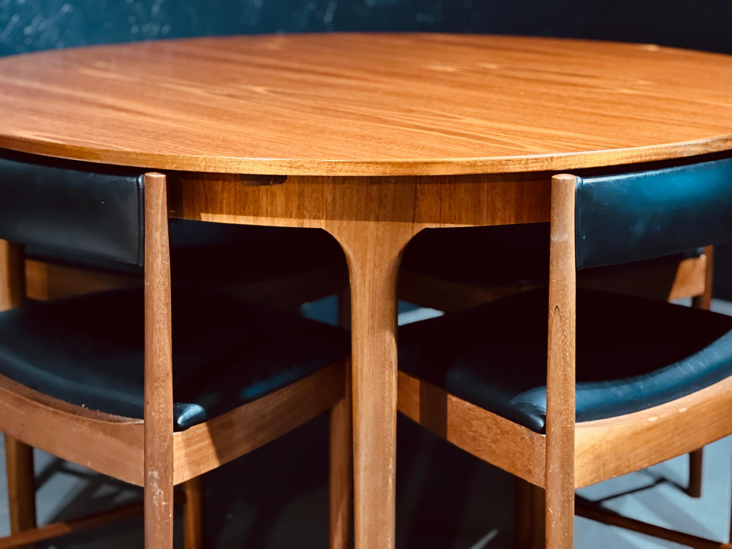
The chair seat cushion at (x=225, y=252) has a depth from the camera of 6.8 ft.
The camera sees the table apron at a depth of 5.2 ft.
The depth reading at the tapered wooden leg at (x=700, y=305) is 7.2 ft.
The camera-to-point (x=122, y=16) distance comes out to 8.6 ft.
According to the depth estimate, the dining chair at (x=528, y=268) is 6.6 ft from the camera.
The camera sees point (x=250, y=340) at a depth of 5.8 ft.
